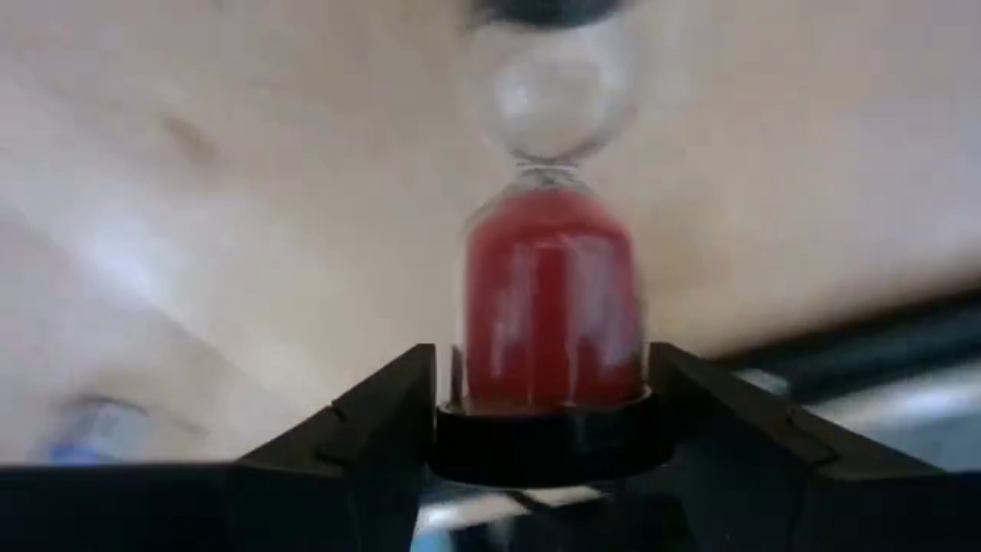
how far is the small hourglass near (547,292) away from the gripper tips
1.1 in
